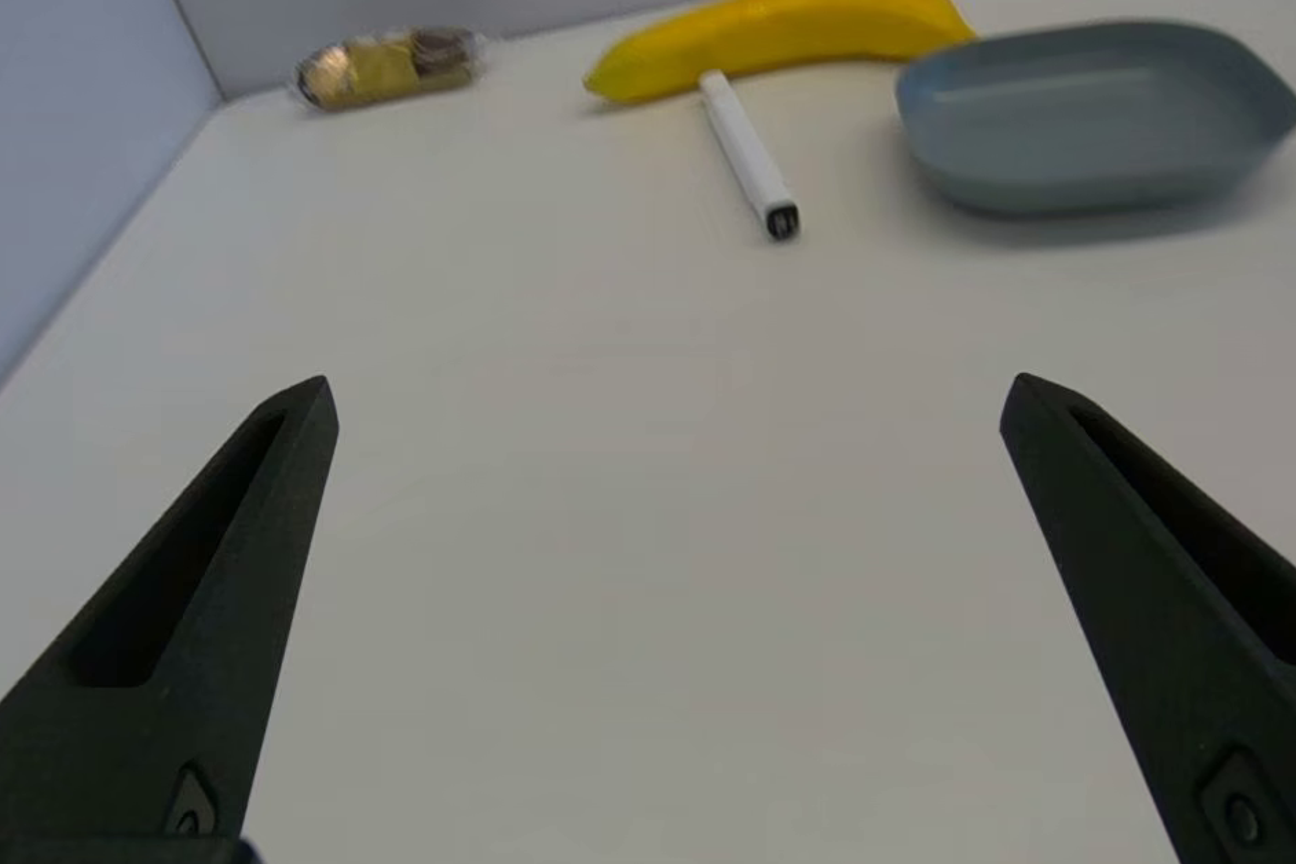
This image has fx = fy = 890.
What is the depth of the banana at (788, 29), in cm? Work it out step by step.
Real size ≈ 17.8 cm
Endpoints: (600, 59), (952, 4)
Apparent size = sqrt((952 - 600)^2 + (59 - 4)^2) = 356 px
Distance = focal length * real size / apparent size = 890 * 17.8 / 356 = 44.5 cm
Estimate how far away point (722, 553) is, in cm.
25.2
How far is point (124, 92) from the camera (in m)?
0.531
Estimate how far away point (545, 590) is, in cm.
25.6
